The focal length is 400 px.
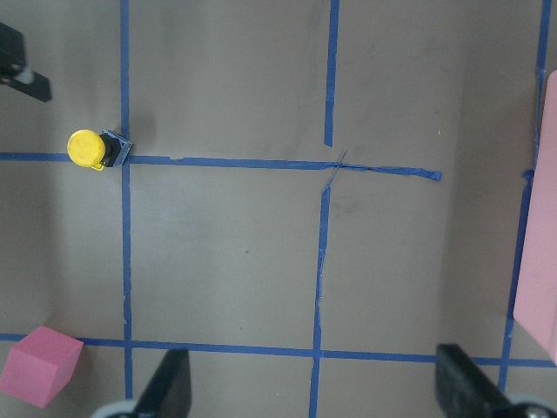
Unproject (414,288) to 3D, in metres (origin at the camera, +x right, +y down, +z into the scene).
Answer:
(0.166, 0.096, 0.496)

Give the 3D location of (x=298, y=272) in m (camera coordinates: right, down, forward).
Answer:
(0.024, 0.076, 0.499)

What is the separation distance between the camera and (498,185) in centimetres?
47.5

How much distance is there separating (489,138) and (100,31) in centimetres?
46.9

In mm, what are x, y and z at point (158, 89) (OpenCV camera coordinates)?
(-142, -143, 476)

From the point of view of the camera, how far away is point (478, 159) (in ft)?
1.549

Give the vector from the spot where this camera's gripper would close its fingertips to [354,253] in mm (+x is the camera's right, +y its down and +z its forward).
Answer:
(79, -5, 333)

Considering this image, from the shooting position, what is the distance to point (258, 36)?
1.519 feet

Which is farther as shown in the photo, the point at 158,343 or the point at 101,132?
the point at 158,343

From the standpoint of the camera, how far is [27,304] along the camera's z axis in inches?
20.45

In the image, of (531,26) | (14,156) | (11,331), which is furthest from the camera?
(11,331)

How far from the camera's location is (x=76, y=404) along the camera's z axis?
21.08 inches

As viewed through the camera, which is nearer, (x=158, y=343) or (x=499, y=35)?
(x=499, y=35)

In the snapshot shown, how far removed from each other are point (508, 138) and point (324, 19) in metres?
0.253

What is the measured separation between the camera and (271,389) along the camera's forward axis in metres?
0.521

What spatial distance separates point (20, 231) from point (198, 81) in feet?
0.963

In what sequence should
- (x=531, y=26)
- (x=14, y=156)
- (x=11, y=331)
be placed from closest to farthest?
(x=531, y=26) → (x=14, y=156) → (x=11, y=331)

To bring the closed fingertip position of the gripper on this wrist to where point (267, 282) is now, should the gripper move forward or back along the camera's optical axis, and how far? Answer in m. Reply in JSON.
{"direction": "forward", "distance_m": 0.342}

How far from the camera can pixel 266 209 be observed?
0.490 m

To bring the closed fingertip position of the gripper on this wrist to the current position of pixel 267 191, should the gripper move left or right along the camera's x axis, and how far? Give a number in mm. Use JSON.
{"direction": "left", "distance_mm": 27}

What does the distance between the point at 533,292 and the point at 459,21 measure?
315mm

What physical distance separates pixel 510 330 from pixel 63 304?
56.3 cm

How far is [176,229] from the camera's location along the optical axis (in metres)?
0.498

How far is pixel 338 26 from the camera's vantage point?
1.504ft

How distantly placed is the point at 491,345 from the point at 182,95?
48.6cm

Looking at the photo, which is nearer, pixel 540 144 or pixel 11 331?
pixel 540 144

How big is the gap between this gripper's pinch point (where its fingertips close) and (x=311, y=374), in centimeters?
38.9
